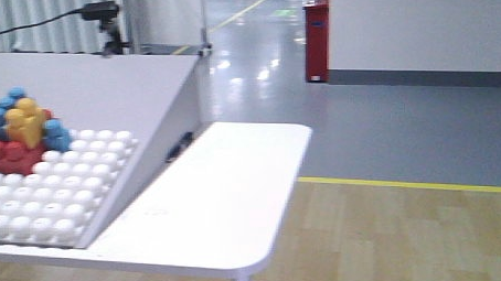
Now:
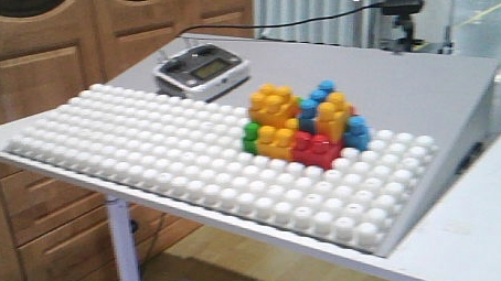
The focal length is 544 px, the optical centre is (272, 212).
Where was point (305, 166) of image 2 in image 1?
[3, 175]
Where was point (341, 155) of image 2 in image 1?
[42, 159]
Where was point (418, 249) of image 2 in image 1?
[120, 235]
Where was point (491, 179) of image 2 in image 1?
[195, 163]
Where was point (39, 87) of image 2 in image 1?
out of view
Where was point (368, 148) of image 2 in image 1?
[69, 148]
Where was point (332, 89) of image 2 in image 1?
[22, 96]
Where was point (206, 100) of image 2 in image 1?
out of view
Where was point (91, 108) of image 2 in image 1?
out of view
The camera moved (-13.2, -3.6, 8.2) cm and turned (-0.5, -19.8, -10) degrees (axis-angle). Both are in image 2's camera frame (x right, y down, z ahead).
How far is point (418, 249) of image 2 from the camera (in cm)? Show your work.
Same point in image 1: (120, 235)
Lens distortion: small
Corrected for the turn = (120, 235) rotated by (0.5, 19.8, 10) degrees = (310, 220)
Disparity in x = 310 - 418 = -108 px
Pixels from centre = 310 - 272 = 38 px
Depth = (focal length * move right - pixels from centre * move ahead) / disparity = (544 * (-13.2) - 38 * 8.2) / (-108) = (-7180.8 - 311.6) / (-108) = -7492.4 / (-108) = 69.4 cm
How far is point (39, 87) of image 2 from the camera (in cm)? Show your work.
Same point in image 1: out of view, so can't triangulate
Depth ≈ 141.4 cm
